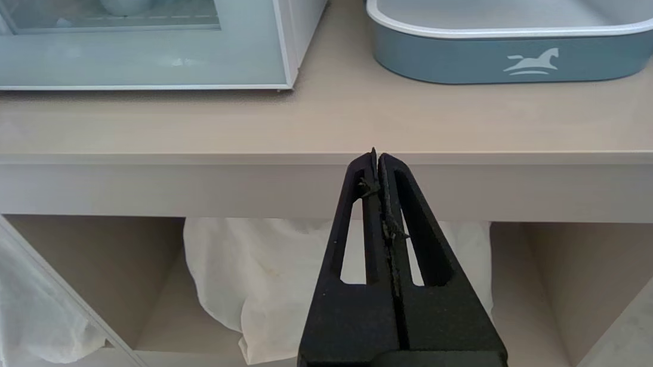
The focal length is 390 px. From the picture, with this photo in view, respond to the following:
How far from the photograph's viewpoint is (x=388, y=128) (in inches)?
15.05

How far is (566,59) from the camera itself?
0.399 meters

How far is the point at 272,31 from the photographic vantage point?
1.265 feet

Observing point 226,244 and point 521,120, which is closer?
point 521,120

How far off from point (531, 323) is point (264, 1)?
72.1cm

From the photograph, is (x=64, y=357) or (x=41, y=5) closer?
(x=41, y=5)

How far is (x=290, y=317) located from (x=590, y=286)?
512 millimetres

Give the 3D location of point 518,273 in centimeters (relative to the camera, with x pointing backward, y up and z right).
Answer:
(-79.1, -18.9, 40.5)

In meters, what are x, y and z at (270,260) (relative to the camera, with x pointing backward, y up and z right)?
(-0.650, -0.129, -0.094)

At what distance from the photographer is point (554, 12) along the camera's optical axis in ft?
1.800

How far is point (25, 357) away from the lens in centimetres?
78.3

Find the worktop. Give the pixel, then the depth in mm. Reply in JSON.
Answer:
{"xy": [343, 121], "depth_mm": 397}

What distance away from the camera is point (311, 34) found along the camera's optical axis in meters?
0.510

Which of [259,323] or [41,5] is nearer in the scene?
[41,5]

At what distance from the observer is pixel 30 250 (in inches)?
21.56

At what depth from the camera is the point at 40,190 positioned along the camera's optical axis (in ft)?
1.460

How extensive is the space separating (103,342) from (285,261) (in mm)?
416

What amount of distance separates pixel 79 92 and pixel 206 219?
9.39 inches
